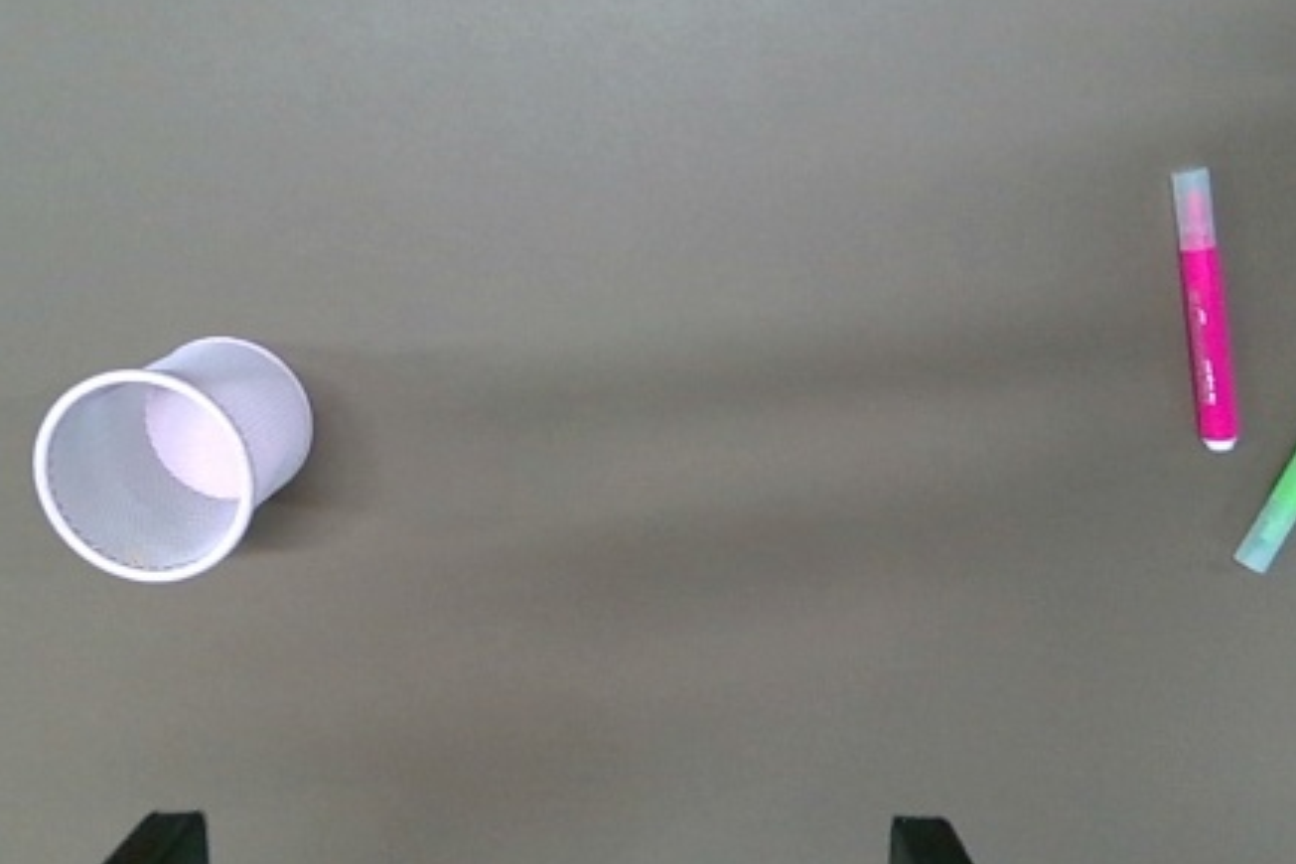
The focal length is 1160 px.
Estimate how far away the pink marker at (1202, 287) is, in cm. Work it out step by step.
True size ≈ 13.1 cm
Edges: (1190, 172), (1221, 450)
Size in the image = sqrt((1221 - 1190)^2 + (450 - 172)^2) = 280 px
Depth = focal length * true size / size in the image = 1160 * 13.1 / 280 = 54.3 cm
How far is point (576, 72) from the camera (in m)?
0.513
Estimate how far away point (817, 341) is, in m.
0.540
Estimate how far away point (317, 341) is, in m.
0.549
